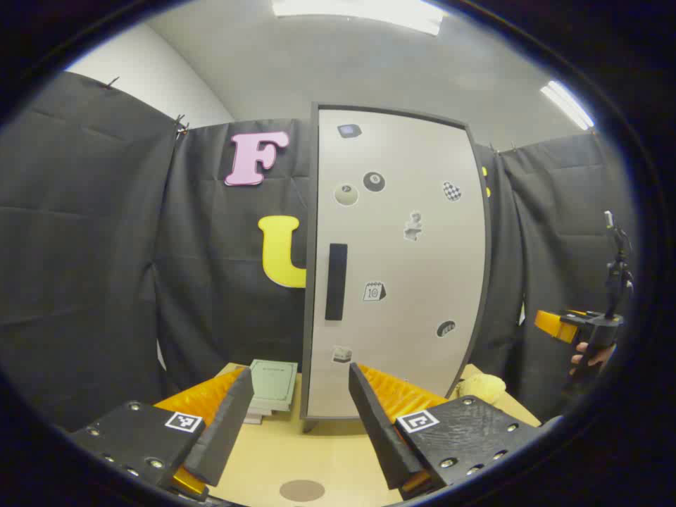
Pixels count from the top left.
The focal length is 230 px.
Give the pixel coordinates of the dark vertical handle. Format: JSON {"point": [336, 282]}
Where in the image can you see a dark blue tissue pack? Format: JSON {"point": null}
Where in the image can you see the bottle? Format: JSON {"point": null}
